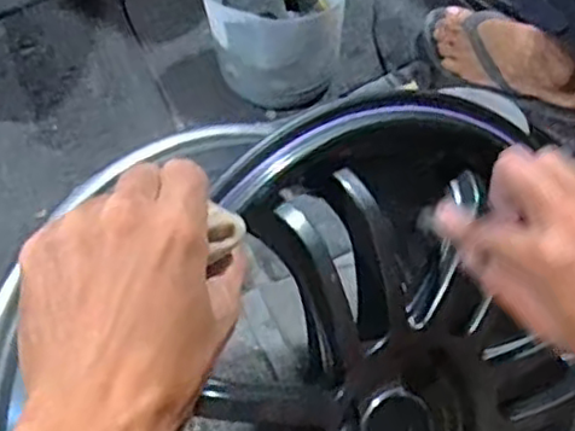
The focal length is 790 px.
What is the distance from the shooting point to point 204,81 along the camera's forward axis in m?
1.131

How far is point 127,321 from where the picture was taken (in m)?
0.303

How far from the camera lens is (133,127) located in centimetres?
100.6

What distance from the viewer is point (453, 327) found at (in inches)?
20.13

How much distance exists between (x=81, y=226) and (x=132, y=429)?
82 mm

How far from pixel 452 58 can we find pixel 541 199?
63.1 cm

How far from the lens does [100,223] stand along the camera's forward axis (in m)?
0.316

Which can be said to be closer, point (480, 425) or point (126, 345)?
point (126, 345)

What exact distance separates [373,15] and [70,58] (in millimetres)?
431

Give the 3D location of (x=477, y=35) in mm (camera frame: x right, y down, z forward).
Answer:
(244, -230, 994)

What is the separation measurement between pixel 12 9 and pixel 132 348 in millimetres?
982

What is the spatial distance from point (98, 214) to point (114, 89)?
76.1cm

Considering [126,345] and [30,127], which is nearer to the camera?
[126,345]

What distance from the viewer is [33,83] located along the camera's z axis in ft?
3.485

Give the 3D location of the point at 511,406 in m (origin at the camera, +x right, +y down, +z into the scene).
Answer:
(0.152, 0.129, 0.533)

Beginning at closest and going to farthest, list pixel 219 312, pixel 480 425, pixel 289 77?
pixel 219 312, pixel 480 425, pixel 289 77

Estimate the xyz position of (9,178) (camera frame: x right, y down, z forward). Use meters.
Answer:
(-0.343, -0.046, 0.978)

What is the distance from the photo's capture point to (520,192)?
437 millimetres

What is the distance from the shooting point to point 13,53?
3.593ft

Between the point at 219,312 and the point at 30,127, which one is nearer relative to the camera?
the point at 219,312

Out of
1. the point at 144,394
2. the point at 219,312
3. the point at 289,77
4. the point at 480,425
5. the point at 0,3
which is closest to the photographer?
the point at 144,394

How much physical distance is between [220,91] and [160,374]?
85.4 cm

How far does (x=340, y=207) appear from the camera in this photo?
17.80 inches
